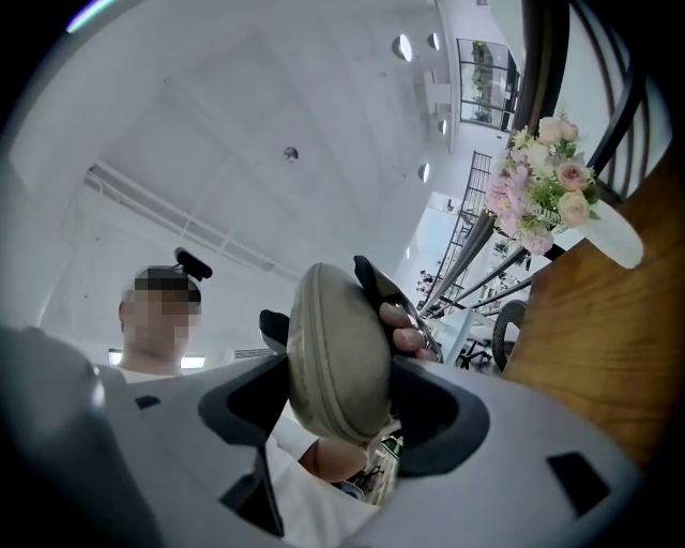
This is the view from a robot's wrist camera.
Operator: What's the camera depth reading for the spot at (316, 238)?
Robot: 3.45 m.
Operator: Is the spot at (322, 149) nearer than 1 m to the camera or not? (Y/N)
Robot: N
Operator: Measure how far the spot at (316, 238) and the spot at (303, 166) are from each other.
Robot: Somewhere around 1.47 m.
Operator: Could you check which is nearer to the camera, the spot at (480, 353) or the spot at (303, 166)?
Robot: Should be the spot at (480, 353).
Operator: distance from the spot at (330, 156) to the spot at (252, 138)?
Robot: Close to 1.58 m.
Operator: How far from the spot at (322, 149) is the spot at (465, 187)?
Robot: 4.99 m
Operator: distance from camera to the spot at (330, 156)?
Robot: It's roughly 2.74 m from the lens.
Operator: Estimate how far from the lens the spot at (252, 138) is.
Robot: 1.61 m from the camera.
